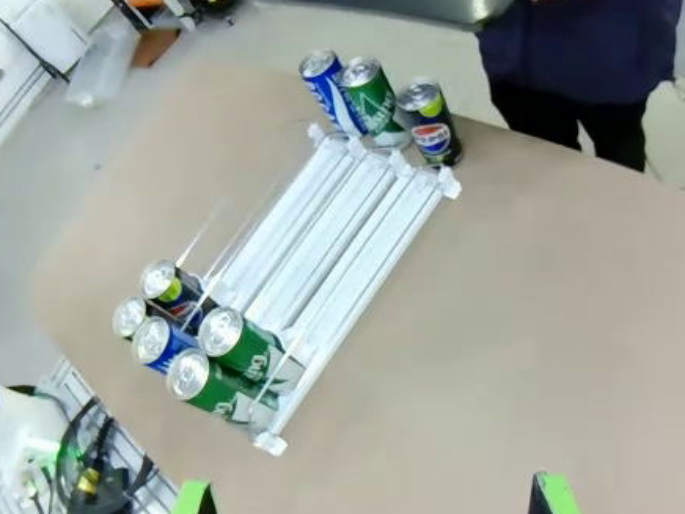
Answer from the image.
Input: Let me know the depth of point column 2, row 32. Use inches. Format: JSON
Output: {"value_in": 134.9}
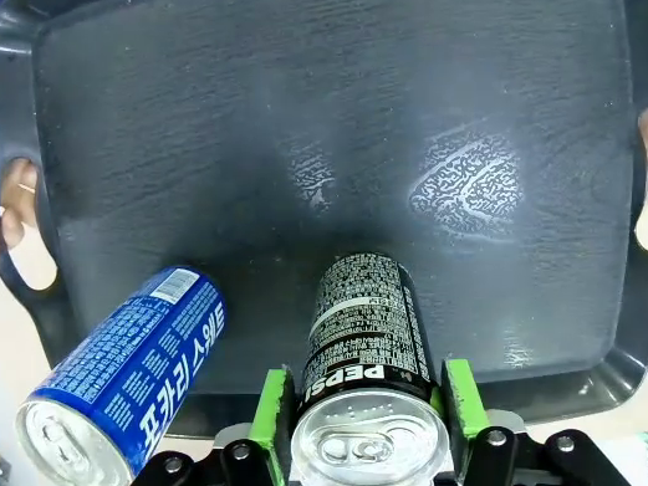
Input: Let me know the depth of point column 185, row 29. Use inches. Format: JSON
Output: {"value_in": 8.8}
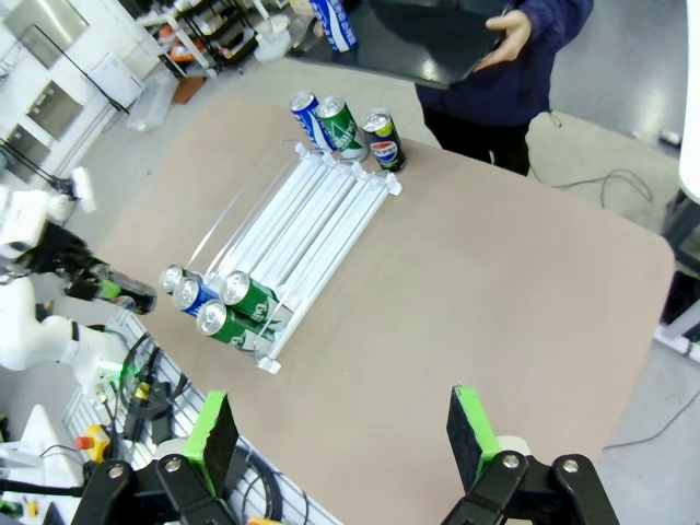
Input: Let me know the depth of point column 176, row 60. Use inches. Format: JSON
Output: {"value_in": 115.7}
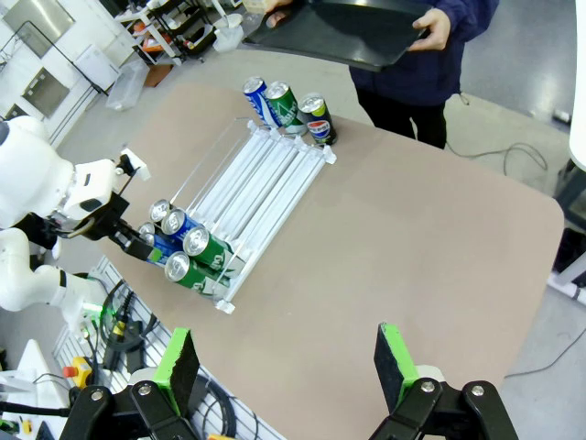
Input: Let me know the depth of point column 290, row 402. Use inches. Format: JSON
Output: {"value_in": 19.8}
